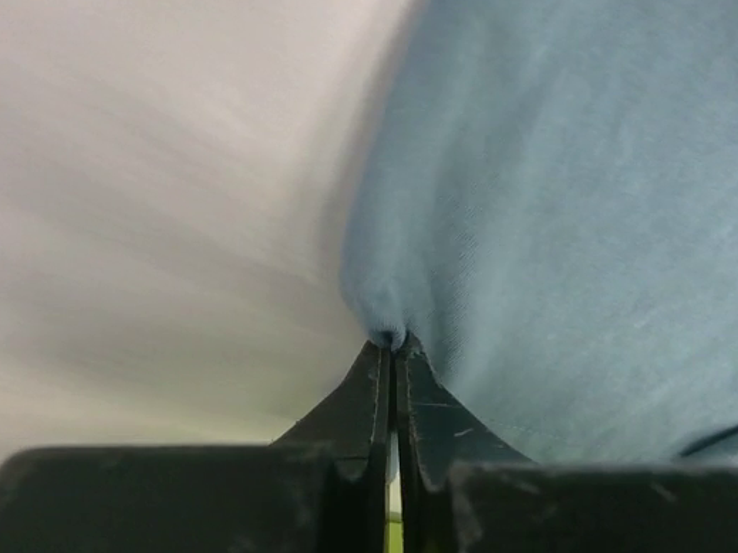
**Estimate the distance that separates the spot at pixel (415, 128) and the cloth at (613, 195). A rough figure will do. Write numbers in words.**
five centimetres

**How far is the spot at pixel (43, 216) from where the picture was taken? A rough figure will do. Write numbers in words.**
twelve centimetres

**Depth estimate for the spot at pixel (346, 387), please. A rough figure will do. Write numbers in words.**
eleven centimetres

